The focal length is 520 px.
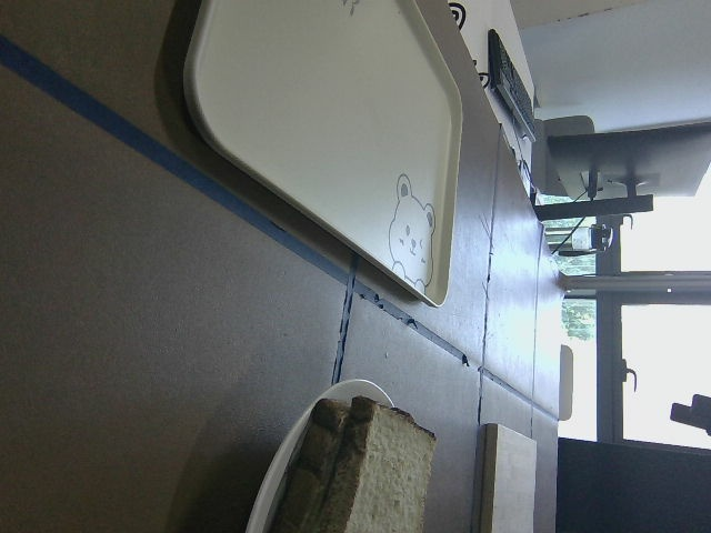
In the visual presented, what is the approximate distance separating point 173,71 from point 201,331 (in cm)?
12.6

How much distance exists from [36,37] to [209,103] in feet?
0.28

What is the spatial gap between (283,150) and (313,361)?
0.14 m

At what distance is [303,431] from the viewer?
284 millimetres

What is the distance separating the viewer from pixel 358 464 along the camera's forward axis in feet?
0.91

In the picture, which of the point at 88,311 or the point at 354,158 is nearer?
the point at 88,311

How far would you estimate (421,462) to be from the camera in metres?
0.35

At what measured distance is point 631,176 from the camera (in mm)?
1230

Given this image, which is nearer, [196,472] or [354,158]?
[196,472]

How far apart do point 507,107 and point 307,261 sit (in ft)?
3.72

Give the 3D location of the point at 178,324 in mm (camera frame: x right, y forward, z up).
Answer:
(-84, 245, -26)

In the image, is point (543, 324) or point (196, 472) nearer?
point (196, 472)

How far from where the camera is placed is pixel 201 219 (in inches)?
10.20

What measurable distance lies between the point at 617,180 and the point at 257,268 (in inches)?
47.91

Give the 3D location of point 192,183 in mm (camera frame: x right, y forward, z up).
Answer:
(-80, 254, 42)

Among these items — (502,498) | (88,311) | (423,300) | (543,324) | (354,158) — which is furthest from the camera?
(543,324)

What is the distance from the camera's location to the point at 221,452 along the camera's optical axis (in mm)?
268

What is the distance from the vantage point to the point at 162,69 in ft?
0.79

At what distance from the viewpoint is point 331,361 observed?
0.37 meters

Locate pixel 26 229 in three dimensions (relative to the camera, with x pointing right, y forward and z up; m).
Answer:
(-0.118, 0.184, 0.014)

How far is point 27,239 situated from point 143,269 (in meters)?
0.05

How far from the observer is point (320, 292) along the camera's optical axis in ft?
1.17

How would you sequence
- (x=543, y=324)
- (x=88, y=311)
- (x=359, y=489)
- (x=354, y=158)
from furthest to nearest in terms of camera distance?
(x=543, y=324) > (x=354, y=158) > (x=359, y=489) > (x=88, y=311)
